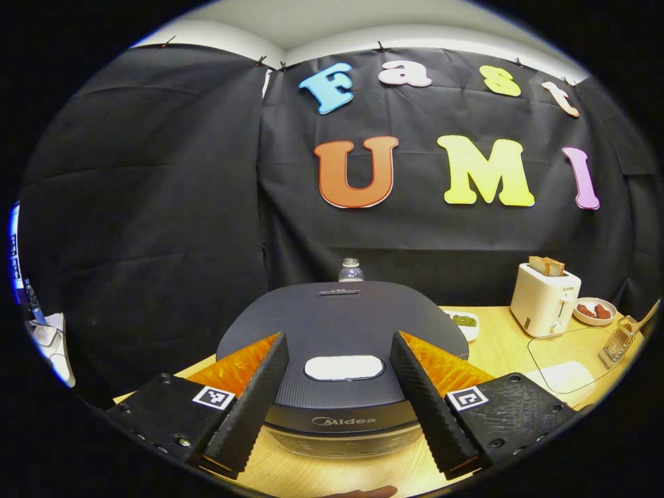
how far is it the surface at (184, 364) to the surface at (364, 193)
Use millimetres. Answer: Roughly 986 millimeters.
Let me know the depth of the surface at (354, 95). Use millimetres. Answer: Roughly 702 millimeters.
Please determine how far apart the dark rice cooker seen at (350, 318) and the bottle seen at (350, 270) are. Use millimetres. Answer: Roughly 308 millimeters.
